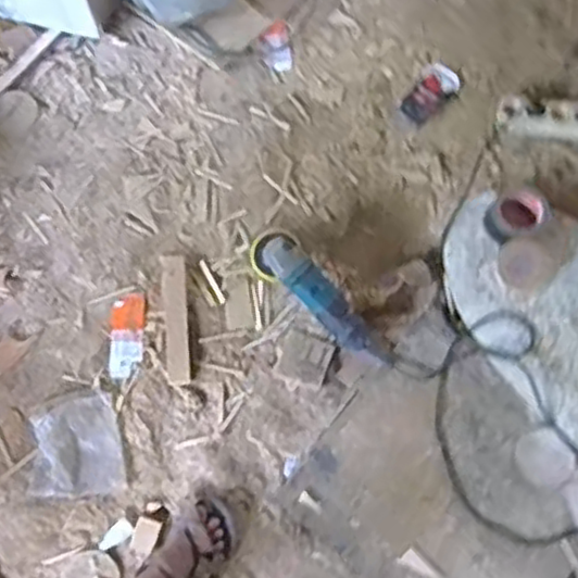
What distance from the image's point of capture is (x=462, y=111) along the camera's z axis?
1725 millimetres

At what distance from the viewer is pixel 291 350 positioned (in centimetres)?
146.0

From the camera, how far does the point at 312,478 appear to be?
135.6 centimetres

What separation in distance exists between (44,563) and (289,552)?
43.0 centimetres

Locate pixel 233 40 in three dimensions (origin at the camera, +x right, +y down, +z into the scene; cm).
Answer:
(-13.0, -56.8, 172.8)

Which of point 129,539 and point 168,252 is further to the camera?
point 168,252

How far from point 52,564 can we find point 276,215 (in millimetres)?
794

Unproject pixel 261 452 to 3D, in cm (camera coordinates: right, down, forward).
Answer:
(-5.2, 29.6, 138.2)

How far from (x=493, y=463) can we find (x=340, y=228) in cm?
53.3

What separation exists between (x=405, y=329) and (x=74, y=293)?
0.653 metres

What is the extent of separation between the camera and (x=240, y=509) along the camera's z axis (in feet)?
4.408

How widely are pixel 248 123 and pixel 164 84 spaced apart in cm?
22.0

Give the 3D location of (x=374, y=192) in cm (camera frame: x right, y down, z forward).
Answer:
(17.5, -20.2, 161.8)

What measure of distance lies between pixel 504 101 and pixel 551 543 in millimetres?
902

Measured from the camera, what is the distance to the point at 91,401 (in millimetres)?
1405

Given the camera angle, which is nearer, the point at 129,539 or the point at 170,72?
the point at 129,539

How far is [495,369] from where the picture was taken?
58.15 inches

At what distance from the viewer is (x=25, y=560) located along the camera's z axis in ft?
4.255

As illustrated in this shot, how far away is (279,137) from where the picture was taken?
1.647m

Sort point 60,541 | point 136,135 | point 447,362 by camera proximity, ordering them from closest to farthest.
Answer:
1. point 60,541
2. point 447,362
3. point 136,135

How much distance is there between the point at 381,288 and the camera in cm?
148.6

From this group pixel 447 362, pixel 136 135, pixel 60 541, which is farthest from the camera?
pixel 136 135

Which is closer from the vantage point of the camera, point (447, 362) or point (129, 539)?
point (129, 539)
